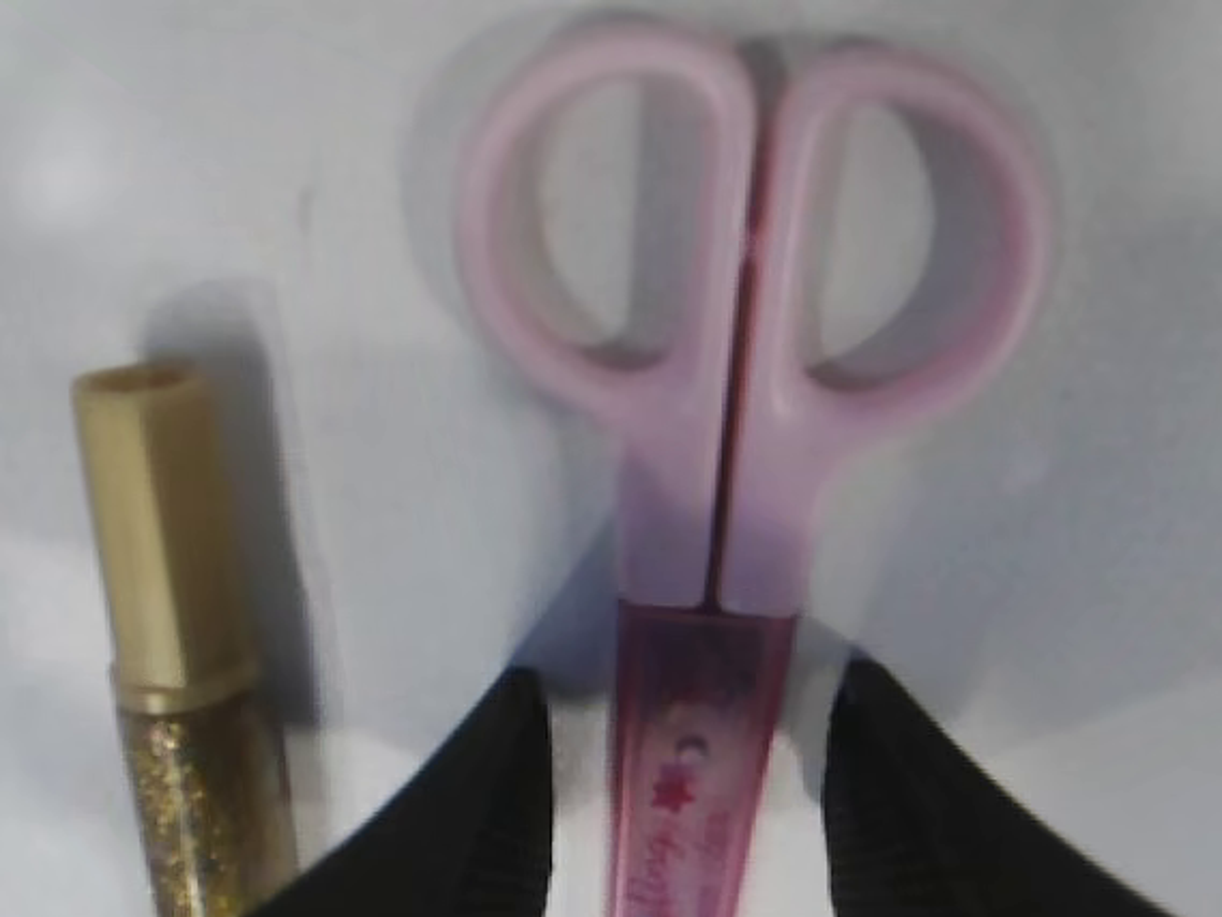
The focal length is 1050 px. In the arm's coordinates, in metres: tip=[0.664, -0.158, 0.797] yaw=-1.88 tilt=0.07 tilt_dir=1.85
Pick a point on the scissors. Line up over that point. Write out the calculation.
Scissors: at (711, 643)
Going straight down, the gripper lands at: (681, 696)
Error right in the image ≈ 0.003 m
Error up in the image ≈ 0.014 m
Image right, in the arm's axes = (cos(yaw), sin(yaw)) = (cos(-1.88), sin(-1.88)) = (-0.304, -0.953)
Image up, in the arm's axes = (-sin(yaw), cos(yaw)) = (0.953, -0.304)
Move = error right × image right + error up × image up = 0.003 × (-0.304, -0.953) + 0.014 × (0.953, -0.304) = (0.012, -0.007) m
Goal = tip + move = (0.664, -0.158) + (0.012, -0.007) = (0.676, -0.165) m
Distance to move = √(0.012² + (-0.007)²) = 0.014 m
Lined up before moving (within 0.02 m)? 0.014 < 0.02, so yes
